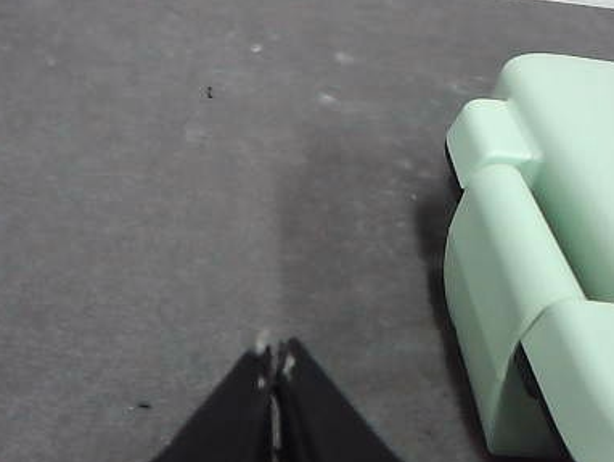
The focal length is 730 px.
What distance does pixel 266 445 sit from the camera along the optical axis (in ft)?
0.341

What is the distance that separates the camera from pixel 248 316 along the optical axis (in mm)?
299

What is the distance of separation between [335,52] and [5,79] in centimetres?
23.2

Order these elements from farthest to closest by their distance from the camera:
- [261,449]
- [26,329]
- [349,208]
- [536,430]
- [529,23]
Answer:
[529,23], [349,208], [26,329], [536,430], [261,449]

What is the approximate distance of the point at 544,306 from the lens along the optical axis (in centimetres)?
21.7

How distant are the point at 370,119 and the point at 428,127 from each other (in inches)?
1.44

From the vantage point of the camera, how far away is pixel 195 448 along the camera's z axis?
0.283ft

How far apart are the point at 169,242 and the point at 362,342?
0.322ft

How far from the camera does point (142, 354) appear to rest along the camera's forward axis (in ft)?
0.901

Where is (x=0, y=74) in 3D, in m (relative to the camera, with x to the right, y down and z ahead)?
(-0.184, -0.094, 0.429)

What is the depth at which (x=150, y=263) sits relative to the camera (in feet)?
1.037

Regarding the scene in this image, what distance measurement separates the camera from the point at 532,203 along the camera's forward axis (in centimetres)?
26.1

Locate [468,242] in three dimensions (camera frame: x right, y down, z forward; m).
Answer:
(0.060, 0.004, 0.276)

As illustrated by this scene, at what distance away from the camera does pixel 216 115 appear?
0.430 m

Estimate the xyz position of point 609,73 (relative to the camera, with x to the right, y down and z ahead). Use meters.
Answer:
(0.135, -0.070, 0.329)

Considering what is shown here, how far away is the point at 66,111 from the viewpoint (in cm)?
40.7

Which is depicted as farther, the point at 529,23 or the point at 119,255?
the point at 529,23

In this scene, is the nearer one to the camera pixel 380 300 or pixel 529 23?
pixel 380 300

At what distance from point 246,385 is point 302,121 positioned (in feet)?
1.148

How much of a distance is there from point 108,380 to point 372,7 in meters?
0.459

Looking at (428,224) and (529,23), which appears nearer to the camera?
(428,224)

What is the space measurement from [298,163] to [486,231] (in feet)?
0.526

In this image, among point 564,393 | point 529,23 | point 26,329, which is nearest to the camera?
point 564,393
